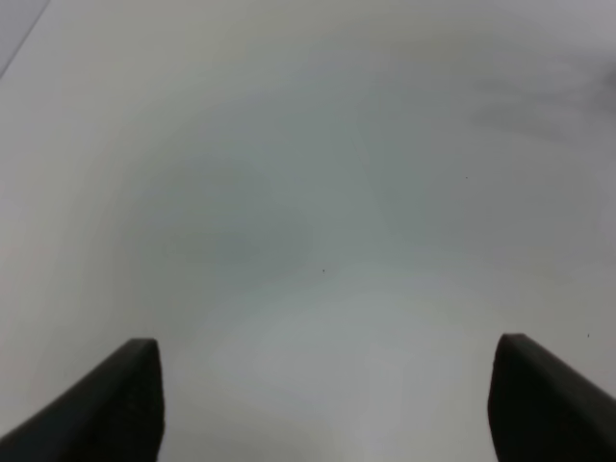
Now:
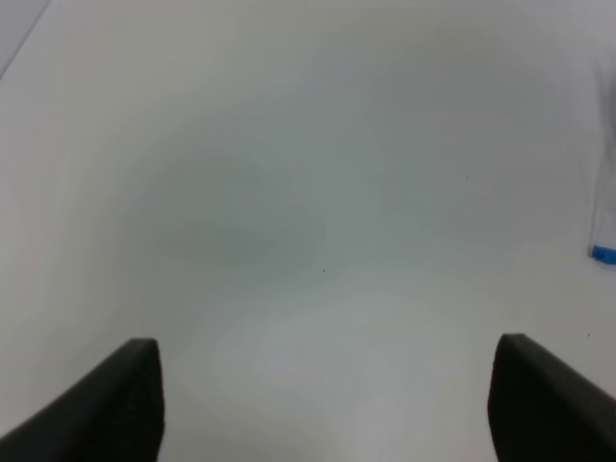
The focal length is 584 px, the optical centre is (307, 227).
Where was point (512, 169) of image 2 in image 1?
[512, 168]
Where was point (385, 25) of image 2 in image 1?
[384, 23]
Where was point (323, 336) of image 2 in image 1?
[323, 335]
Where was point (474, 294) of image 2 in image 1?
[475, 292]
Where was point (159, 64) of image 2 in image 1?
[158, 63]
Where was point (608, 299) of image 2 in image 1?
[609, 298]
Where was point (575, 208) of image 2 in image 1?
[575, 206]
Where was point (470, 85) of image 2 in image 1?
[470, 83]
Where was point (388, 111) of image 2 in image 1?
[387, 109]
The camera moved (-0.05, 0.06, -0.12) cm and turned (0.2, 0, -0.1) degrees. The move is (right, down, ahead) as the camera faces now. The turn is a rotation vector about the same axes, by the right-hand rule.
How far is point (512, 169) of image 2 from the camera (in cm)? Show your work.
Same point in image 1: (512, 168)
Lens distortion: small
Without the rotation = (512, 168) rotated by (-0.2, 0, 0.1) degrees = (512, 170)
Parallax in y = 170 - 169 = 1 px, too small to triangulate
Depth by eye ~ 40.3 cm
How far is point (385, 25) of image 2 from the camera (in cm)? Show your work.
Same point in image 1: (384, 23)
Lens distortion: small
Without the rotation = (384, 23) rotated by (-0.2, 0, 0.1) degrees = (384, 25)
Parallax in x = 384 - 385 = -1 px, too small to triangulate
Depth by eye ~ 47.8 cm
